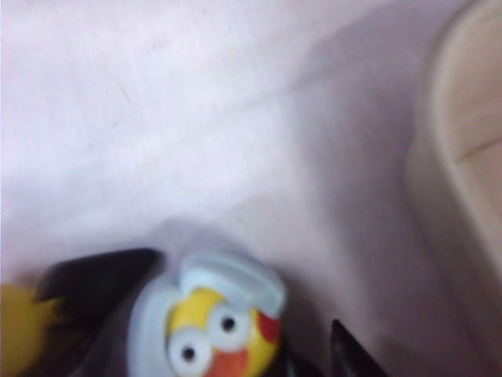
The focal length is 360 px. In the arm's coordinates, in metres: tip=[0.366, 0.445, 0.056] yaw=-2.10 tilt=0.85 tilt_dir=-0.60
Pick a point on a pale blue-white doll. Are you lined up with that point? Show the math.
Pale blue-white doll: pixel (208, 325)
Going straight down, the gripper lands at: (222, 326)
Offset right in the picture ~ -0.004 m
Offset up in the picture ~ 0.001 m
Picture right, in the arm's axes = (cos(yaw), sin(yaw)) = (cos(-2.10), sin(-2.10)) = (-0.505, -0.863)
Picture up, in the arm's axes = (-sin(yaw), cos(yaw)) = (0.863, -0.505)
Move = offset right * picture right + offset up * picture up = -0.004 * (-0.505, -0.863) + 0.001 * (0.863, -0.505) = (0.003, 0.003) m
New position = tip + move = (0.366, 0.445) + (0.003, 0.003) = (0.369, 0.448) m
Length of the move = sqrt(0.003**2 + 0.003**2) = 0.004 m
Lined up (within 0.02 m)? 0.004 < 0.02, so yes
